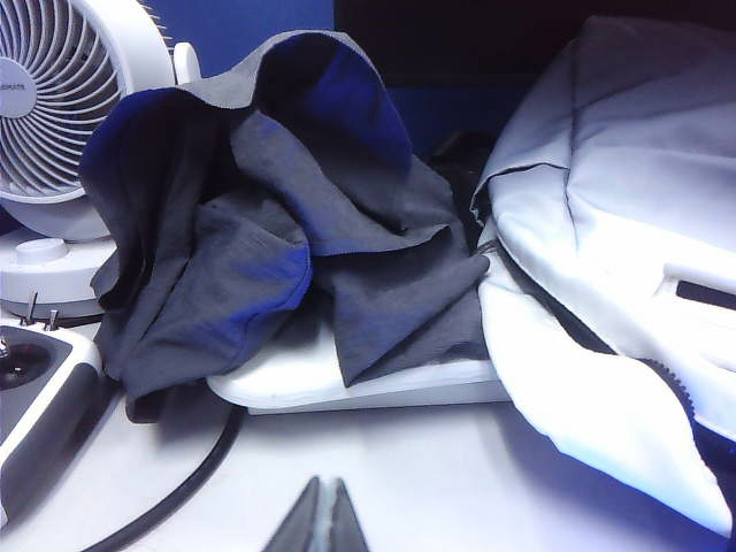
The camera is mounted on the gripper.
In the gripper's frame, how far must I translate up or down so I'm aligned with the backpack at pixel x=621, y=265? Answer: 0.078 m down
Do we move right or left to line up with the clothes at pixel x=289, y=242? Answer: Left
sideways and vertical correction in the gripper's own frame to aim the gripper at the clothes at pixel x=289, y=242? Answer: 0.044 m left; 0.050 m down
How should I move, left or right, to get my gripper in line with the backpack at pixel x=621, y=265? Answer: Right
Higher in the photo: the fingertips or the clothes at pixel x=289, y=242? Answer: The clothes at pixel x=289, y=242
